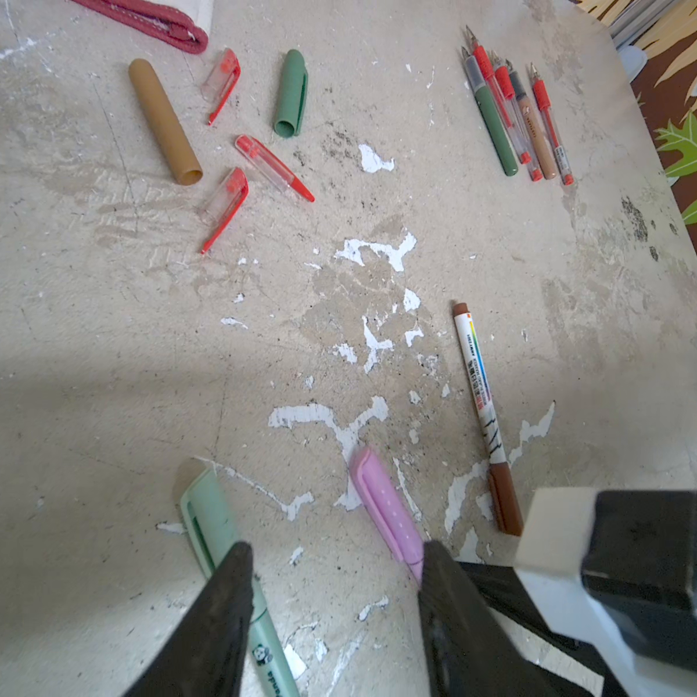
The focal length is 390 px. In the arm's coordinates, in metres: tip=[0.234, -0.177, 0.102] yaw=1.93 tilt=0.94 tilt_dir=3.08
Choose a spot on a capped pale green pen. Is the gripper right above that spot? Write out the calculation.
Capped pale green pen: at (213, 525)
Spot straight below the gripper: (236, 537)
Error right in the picture ≈ -0.013 m
Error up in the picture ≈ 0.006 m
Picture right, in the arm's axes = (cos(yaw), sin(yaw)) = (cos(1.93), sin(1.93)) = (-0.352, 0.936)
Picture up, in the arm's axes = (-sin(yaw), cos(yaw)) = (-0.936, -0.352)
Move = error right × picture right + error up × picture up = -0.013 × (-0.352, 0.936) + 0.006 × (-0.936, -0.352) = (-0.001, -0.014) m
Target = tip + move = (0.234, -0.177) + (-0.001, -0.014) = (0.233, -0.191) m
Distance to move = √((-0.001)² + (-0.014)²) = 0.014 m
Lined up (within 0.02 m)? 0.014 < 0.02, so yes
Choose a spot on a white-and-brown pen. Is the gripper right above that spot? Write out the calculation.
White-and-brown pen: at (479, 386)
Spot straight below the gripper: (236, 537)
Error right in the picture ≈ 0.149 m
Error up in the picture ≈ 0.080 m
Picture right, in the arm's axes = (cos(yaw), sin(yaw)) = (cos(1.93), sin(1.93)) = (-0.352, 0.936)
Picture up, in the arm's axes = (-sin(yaw), cos(yaw)) = (-0.936, -0.352)
Move = error right × picture right + error up × picture up = 0.149 × (-0.352, 0.936) + 0.080 × (-0.936, -0.352) = (-0.127, 0.111) m
Target = tip + move = (0.234, -0.177) + (-0.127, 0.111) = (0.107, -0.066) m
Distance to move = √((-0.127)² + 0.111²) = 0.169 m
Lined up (within 0.02 m)? 0.169 ≥ 0.02, so no
